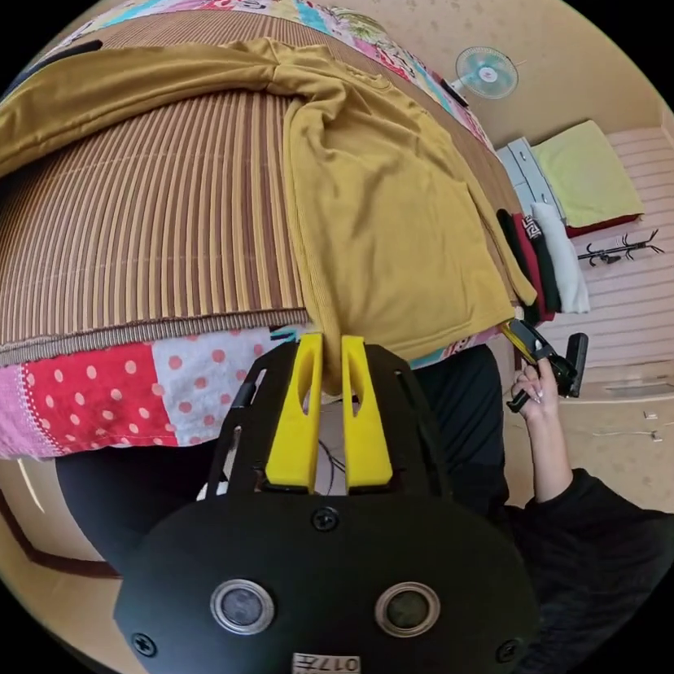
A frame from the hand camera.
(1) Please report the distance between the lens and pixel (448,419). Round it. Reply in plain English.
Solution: That's 16 inches.
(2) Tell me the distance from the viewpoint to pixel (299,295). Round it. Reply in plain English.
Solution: Pixel (299,295) sits about 7 inches away.
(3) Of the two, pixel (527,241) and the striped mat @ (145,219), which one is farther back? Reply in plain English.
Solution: It's pixel (527,241).
